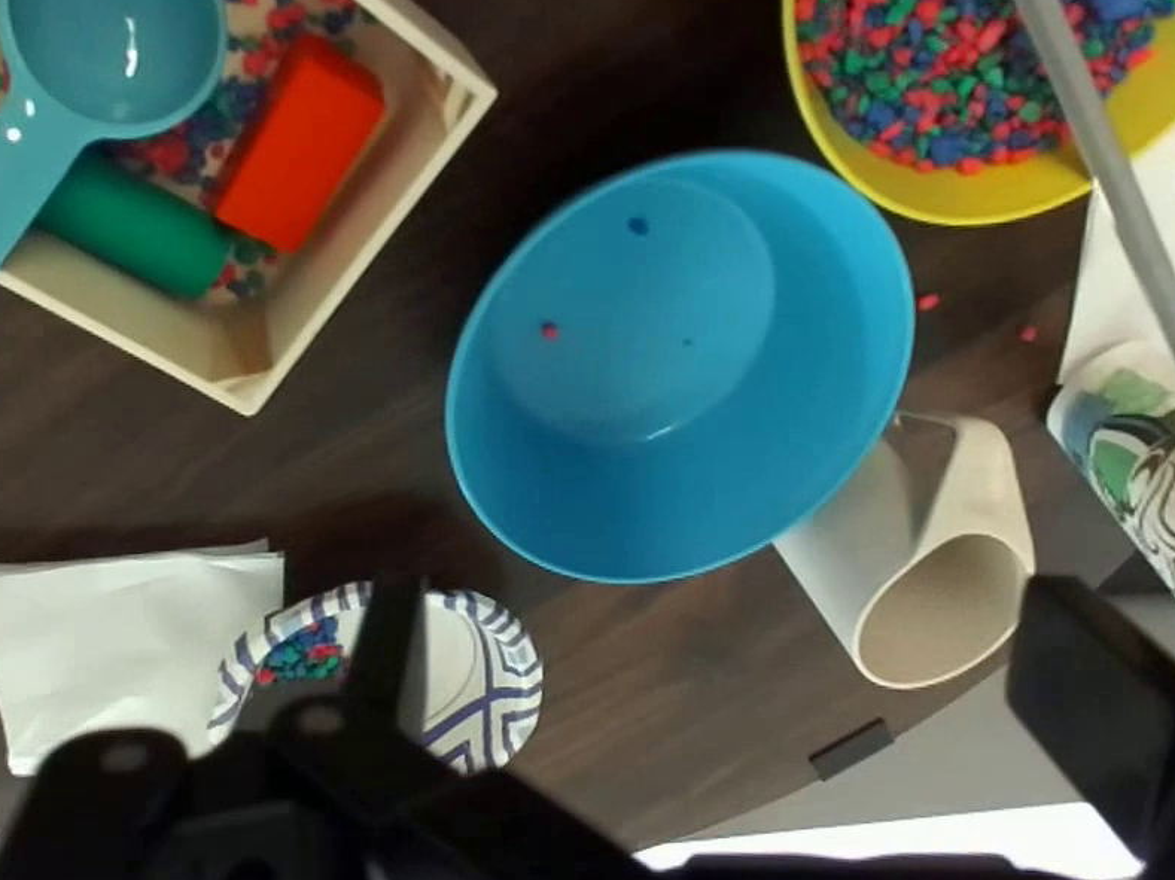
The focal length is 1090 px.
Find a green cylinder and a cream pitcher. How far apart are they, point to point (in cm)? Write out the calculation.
Green cylinder: at (140, 222), depth ≈ 34.8 cm
Cream pitcher: at (848, 536), depth ≈ 46.1 cm
Difference in the image plane ≈ 28.0 cm
Depth difference = 46.1 − 34.8 = 11.3 cm
Distance = √(difference in the image plane² + depth difference²) = √(28.0² + 11.3²) = 30.2 cm
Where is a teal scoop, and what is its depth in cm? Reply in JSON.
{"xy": [122, 46], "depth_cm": 31.7}
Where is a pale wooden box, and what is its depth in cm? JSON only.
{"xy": [341, 262], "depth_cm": 34.6}
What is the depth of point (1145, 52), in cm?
38.1
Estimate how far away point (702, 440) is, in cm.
47.3
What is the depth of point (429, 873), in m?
0.089
